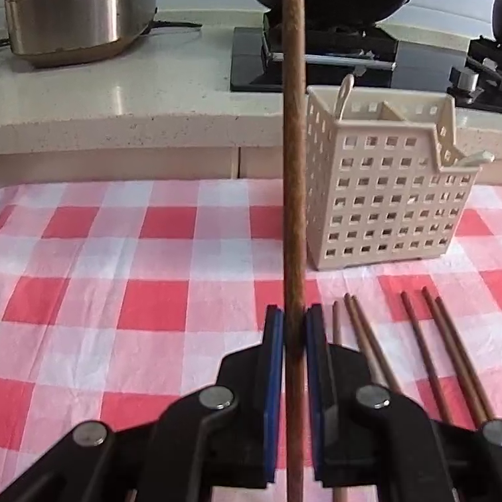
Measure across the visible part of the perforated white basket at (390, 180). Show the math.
True span: about 16.1 cm
Edges: (399, 259), (400, 91)
Span in the image = sqrt((400 - 399)^2 + (259 - 91)^2) = 168 px
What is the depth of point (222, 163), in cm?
47.3
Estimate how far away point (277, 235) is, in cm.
41.3
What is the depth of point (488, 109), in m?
0.532
